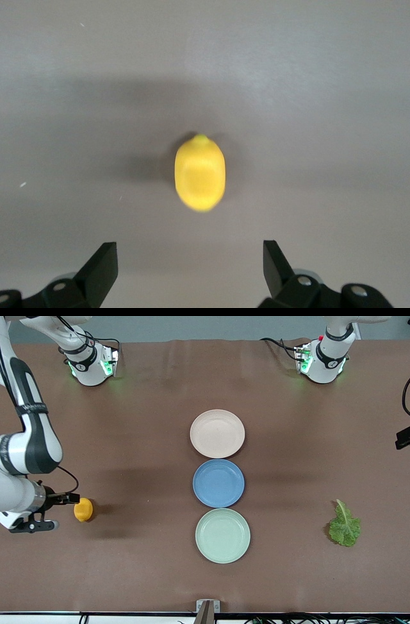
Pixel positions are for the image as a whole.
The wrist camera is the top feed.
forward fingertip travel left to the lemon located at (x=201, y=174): 102 mm
